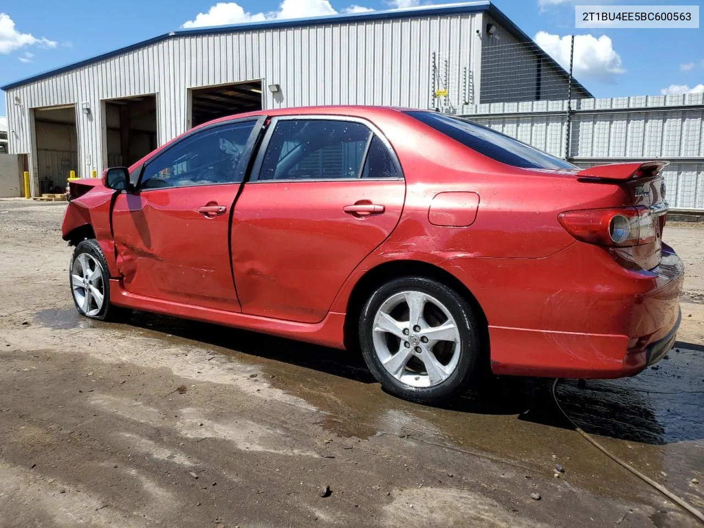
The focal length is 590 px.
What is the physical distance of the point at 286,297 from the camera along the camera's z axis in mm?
3441

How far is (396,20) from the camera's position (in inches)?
638

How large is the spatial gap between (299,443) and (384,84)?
1517cm

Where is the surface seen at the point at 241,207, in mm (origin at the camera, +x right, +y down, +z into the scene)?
(-664, -343, 3572)

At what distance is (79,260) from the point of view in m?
4.80

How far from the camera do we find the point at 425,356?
9.88 feet

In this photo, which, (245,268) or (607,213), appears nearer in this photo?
(607,213)

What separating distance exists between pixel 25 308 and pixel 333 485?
13.3 ft

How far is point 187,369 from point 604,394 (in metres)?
2.44

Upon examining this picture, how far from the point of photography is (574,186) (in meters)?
2.62

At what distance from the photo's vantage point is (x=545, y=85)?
19562 millimetres

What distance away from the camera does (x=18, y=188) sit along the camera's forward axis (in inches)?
1113

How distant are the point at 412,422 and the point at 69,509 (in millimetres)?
1513

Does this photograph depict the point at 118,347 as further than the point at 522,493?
Yes

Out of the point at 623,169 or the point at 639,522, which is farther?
the point at 623,169

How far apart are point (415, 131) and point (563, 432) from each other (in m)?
1.67

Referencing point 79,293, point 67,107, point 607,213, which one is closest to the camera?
point 607,213

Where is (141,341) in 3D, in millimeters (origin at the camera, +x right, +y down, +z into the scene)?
(-1512, 554, 4254)

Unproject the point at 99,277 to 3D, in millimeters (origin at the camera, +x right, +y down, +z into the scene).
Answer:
(-1984, 106, 4660)

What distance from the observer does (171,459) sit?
2.46m

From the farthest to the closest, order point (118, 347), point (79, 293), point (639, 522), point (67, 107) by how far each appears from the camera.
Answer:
point (67, 107) → point (79, 293) → point (118, 347) → point (639, 522)

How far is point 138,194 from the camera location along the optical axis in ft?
13.9

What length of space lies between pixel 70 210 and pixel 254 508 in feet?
11.7
